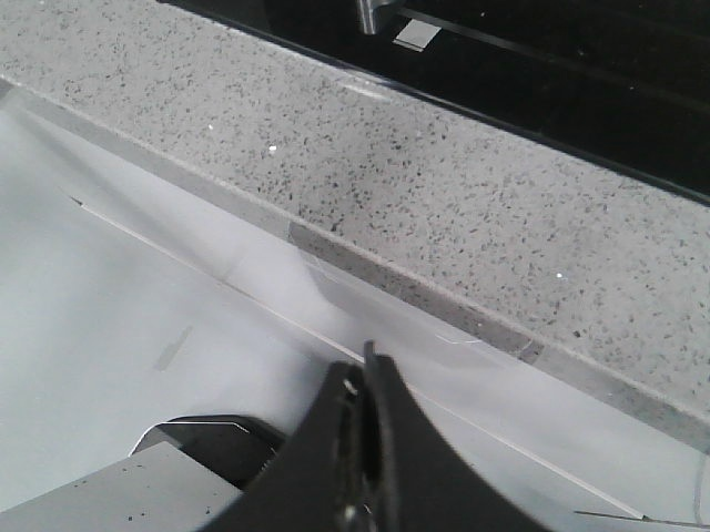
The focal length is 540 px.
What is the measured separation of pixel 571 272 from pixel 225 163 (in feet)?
0.555

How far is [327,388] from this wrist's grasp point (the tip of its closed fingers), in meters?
0.020

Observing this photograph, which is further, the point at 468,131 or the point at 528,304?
the point at 468,131

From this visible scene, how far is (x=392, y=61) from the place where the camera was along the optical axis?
0.910ft

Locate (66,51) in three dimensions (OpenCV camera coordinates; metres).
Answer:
(-0.164, -0.116, 0.316)

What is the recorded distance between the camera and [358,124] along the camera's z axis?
27.2 cm

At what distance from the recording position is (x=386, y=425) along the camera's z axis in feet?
0.281

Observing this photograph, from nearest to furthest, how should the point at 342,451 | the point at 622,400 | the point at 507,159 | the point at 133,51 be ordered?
the point at 342,451 < the point at 622,400 < the point at 507,159 < the point at 133,51

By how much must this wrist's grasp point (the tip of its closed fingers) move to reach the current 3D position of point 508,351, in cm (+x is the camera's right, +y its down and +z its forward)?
(6.7, 1.2, 12.7)

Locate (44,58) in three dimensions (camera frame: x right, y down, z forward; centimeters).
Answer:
(-17.6, -11.2, 31.6)

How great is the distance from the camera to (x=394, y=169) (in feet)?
0.853

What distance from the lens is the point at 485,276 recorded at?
0.233 metres

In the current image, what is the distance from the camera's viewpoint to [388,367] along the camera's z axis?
0.107m

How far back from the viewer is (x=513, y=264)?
0.234 metres

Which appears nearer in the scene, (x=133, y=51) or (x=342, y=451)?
(x=342, y=451)

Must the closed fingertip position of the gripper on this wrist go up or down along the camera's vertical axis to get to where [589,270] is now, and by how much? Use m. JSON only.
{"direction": "up", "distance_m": 0.025}

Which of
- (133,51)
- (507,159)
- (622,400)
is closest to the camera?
(622,400)

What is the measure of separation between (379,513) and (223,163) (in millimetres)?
221

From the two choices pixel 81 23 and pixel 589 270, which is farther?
pixel 81 23

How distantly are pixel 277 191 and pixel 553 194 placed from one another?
0.415ft

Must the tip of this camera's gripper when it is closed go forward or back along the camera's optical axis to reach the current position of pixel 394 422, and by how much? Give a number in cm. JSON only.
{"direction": "back", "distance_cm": 3.0}

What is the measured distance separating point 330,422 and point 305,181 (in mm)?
188

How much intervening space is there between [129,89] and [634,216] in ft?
0.854

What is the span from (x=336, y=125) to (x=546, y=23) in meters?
0.117

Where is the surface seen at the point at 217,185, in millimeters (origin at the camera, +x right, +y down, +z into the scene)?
(-66, -33, 269)

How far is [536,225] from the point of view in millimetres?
239

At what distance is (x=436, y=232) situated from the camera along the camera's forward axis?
0.245 meters
